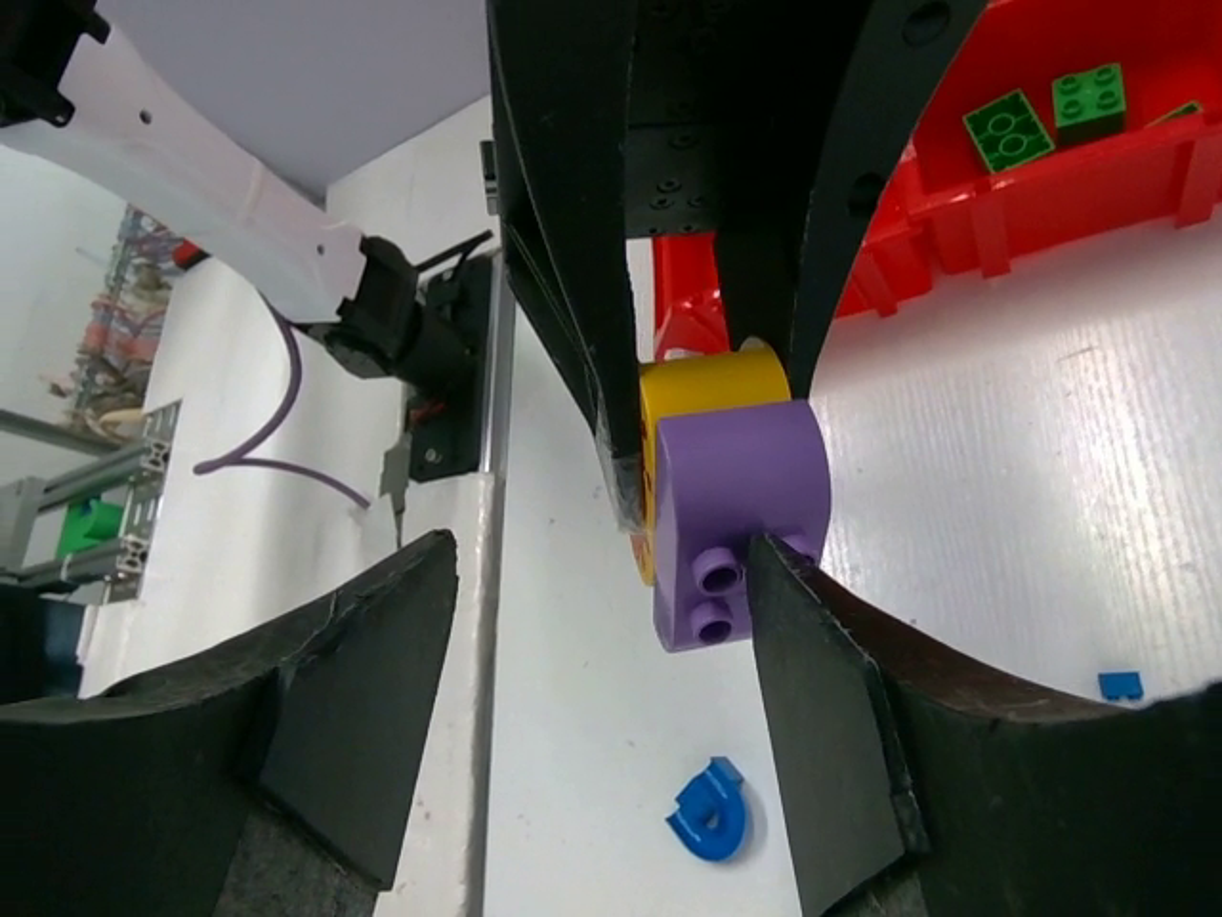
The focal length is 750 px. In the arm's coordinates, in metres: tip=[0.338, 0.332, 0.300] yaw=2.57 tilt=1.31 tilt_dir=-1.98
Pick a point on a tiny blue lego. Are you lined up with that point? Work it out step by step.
Tiny blue lego: at (711, 820)
Spot straight below the gripper: (653, 570)
Error right in the picture ~ -0.112 m, ignoring height (the point only appears right of the landing spot because of the viewpoint)
Error up in the picture ~ -0.068 m
Picture right, in the arm's axes = (cos(yaw), sin(yaw)) = (cos(2.57), sin(2.57)) = (-0.841, 0.541)
Picture up, in the arm's axes = (-sin(yaw), cos(yaw)) = (-0.541, -0.841)
Move = error right * picture right + error up * picture up = -0.112 * (-0.841, 0.541) + (-0.068) * (-0.541, -0.841) = (0.131, -0.003) m
Target = tip + move = (0.338, 0.332) + (0.131, -0.003) = (0.469, 0.329) m
Distance to move = sqrt(0.131**2 + (-0.003)**2) = 0.131 m
Lined up (within 0.02 m)? 0.131 >= 0.02, so no
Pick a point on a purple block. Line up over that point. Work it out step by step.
Purple block: at (745, 469)
Spot straight below the gripper: (653, 570)
Error right in the picture ~ 0.030 m
Error up in the picture ~ 0.013 m
Picture right, in the arm's axes = (cos(yaw), sin(yaw)) = (cos(2.57), sin(2.57)) = (-0.841, 0.541)
Picture up, in the arm's axes = (-sin(yaw), cos(yaw)) = (-0.541, -0.841)
Move = error right * picture right + error up * picture up = 0.030 * (-0.841, 0.541) + 0.013 * (-0.541, -0.841) = (-0.032, 0.005) m
Target = tip + move = (0.338, 0.332) + (-0.032, 0.005) = (0.306, 0.337) m
Distance to move = sqrt((-0.032)**2 + 0.005**2) = 0.032 m
Lined up already (within 0.02 m)? 0.032 >= 0.02, so no
